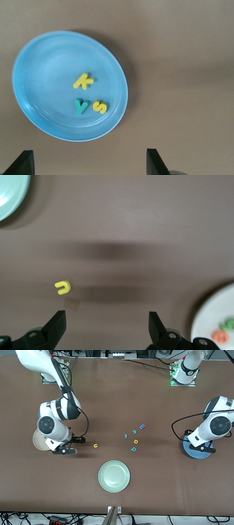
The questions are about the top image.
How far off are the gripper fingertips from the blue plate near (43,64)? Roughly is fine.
About 20 cm.
